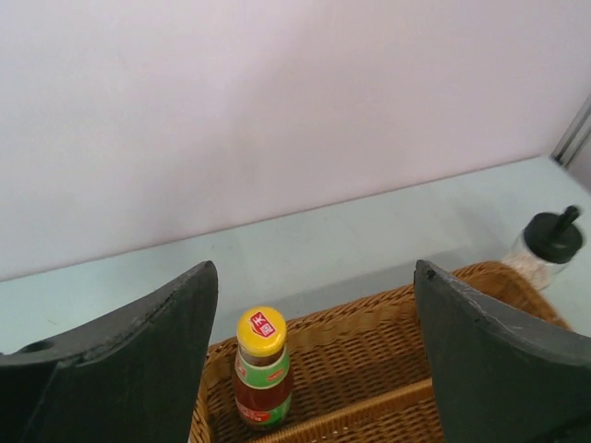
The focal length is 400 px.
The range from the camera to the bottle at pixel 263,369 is 28.5 centimeters.
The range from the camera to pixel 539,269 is 45.5 centimeters.
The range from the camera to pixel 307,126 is 49.6 centimeters.
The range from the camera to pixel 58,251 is 51.8 centimeters.
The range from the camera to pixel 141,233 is 54.0 centimeters.
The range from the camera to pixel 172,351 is 10.4 centimeters.
